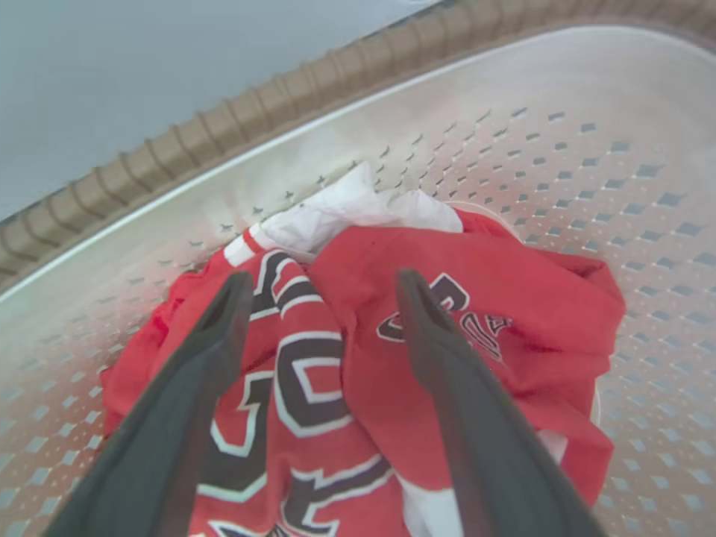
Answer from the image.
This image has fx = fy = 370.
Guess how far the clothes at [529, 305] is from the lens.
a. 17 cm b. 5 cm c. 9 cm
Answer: a
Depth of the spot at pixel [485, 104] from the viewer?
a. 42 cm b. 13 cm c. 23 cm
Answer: b
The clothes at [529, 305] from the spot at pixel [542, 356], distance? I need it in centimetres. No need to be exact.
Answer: 3 cm
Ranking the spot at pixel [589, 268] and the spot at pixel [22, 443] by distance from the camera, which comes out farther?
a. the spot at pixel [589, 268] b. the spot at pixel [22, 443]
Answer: a
